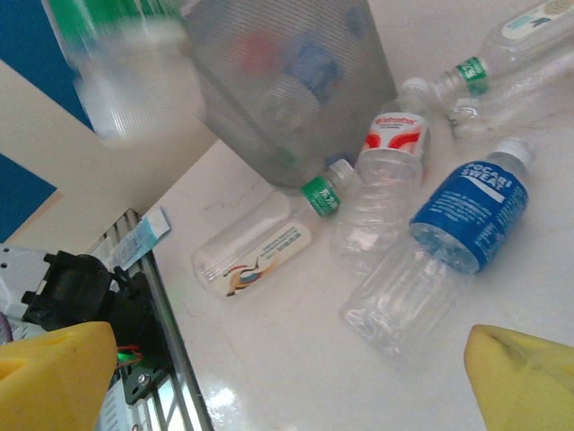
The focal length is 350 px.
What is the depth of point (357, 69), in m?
0.366
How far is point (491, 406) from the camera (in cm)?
8.4
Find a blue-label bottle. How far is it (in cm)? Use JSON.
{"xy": [448, 238], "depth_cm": 25.4}
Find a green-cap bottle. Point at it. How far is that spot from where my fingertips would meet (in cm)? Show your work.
Where the fingertips would meet: pixel (290, 341), depth ≈ 9.4 cm
Green-cap bottle: pixel (256, 247), depth ≈ 37.2 cm
Forward = object depth − fingertip depth = 37.2 − 9.4 = 27.8 cm
Right of the fingertips ≈ -3.1 cm
Down from the fingertips ≈ 0.0 cm
Total distance = √(forward² + right² + down²) = √(27.8² + (-3.1)² + 0.0²) = 28.0 cm
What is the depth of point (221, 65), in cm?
31.0
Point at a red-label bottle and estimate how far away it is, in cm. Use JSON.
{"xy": [387, 166], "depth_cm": 33.3}
